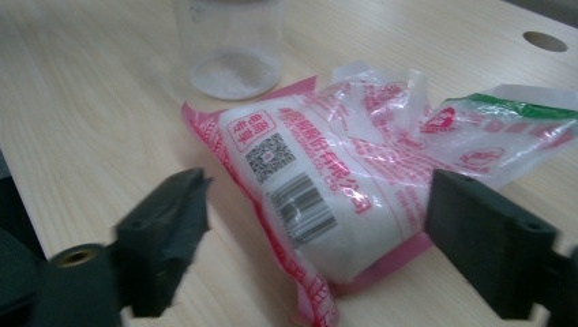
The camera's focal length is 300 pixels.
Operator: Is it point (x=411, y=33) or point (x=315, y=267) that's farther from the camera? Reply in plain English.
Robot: It's point (x=411, y=33).
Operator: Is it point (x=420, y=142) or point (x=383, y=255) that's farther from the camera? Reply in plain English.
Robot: It's point (x=420, y=142).
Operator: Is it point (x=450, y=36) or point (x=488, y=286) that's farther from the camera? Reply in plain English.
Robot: It's point (x=450, y=36).
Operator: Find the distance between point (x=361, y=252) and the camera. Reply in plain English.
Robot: I'd say 122 millimetres.
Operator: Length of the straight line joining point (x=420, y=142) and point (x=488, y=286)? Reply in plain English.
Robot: The distance is about 123 millimetres.
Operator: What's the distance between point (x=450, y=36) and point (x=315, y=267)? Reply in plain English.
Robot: ~343 millimetres
